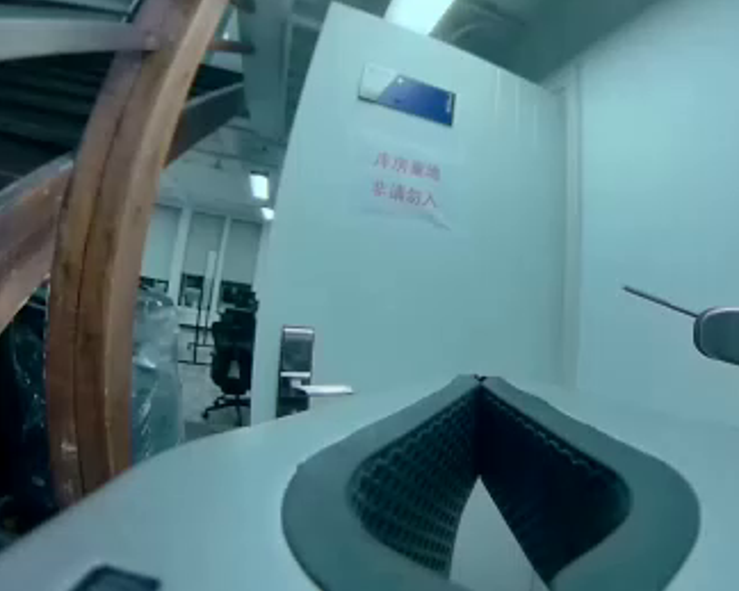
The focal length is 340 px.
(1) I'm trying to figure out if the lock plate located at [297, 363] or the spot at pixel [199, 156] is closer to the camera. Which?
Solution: The lock plate located at [297, 363] is closest.
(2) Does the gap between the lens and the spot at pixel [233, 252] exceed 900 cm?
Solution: Nope.
